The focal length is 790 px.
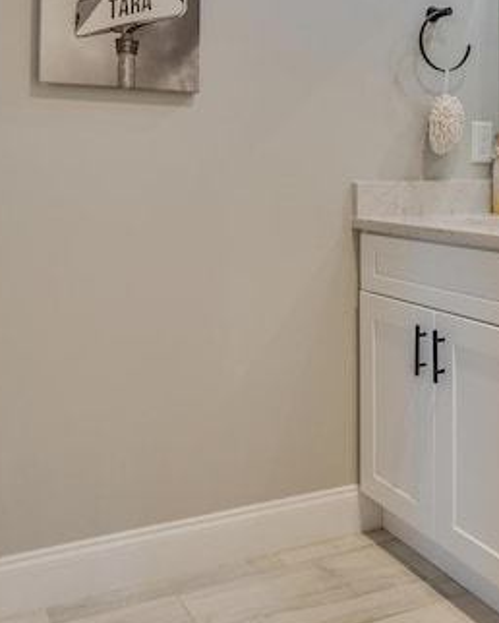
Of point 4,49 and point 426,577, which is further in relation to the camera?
point 426,577

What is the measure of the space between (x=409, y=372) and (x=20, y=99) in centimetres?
122

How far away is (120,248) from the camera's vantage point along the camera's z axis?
2047 mm

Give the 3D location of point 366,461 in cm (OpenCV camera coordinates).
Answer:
(34, 41, 240)

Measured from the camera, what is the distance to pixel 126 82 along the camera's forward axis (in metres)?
1.93

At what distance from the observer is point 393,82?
227 cm

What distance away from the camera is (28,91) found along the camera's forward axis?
1.87 metres

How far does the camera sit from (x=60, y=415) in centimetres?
207

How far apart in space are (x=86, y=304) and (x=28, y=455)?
0.38 metres

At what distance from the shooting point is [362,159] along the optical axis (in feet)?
7.46

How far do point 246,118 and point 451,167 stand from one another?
2.32 ft

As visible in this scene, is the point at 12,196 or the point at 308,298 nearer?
the point at 12,196

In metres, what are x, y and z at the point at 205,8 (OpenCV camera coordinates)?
(-0.12, -0.81, 1.99)

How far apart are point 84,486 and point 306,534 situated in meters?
0.66

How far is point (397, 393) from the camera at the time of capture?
221cm

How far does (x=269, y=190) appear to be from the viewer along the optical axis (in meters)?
2.18

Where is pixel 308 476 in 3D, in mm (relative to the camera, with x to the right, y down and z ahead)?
(172, 449, 2395)

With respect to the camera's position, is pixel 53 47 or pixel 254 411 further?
pixel 254 411

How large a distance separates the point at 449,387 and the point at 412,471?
30 cm

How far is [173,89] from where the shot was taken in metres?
1.98

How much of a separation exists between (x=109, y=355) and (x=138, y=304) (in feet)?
0.47
